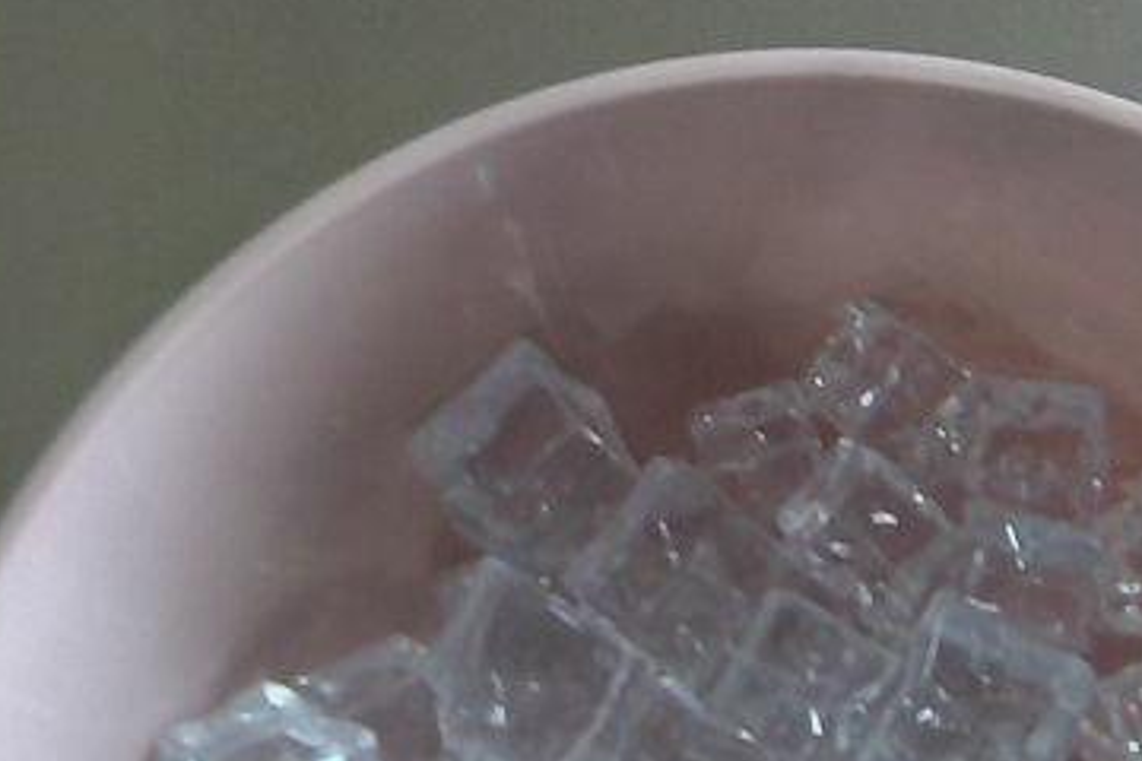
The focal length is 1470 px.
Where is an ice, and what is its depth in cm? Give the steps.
Pixel: (525, 458)
Edges: (460, 393), (595, 528)
Size in the image = √((595 - 460)² + (528 - 393)²) = 191 px
Actual size ≈ 2.8 cm
Depth = focal length × actual size / size in the image = 1470 × 2.8 / 191 = 21.5 cm
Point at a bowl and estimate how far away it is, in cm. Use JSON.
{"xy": [229, 521], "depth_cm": 19.2}
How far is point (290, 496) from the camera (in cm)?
20.2
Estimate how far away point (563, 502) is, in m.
0.212
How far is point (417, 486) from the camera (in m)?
0.217
